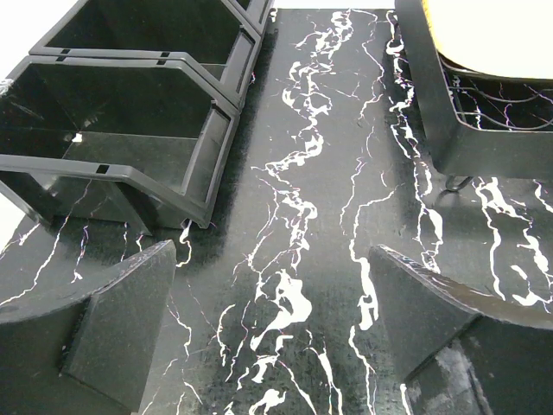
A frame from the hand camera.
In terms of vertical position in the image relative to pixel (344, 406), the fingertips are further up.
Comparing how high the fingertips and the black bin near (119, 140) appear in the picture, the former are lower.
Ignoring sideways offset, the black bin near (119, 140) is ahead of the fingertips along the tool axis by 18 cm.
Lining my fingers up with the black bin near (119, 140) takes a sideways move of 16 cm left.
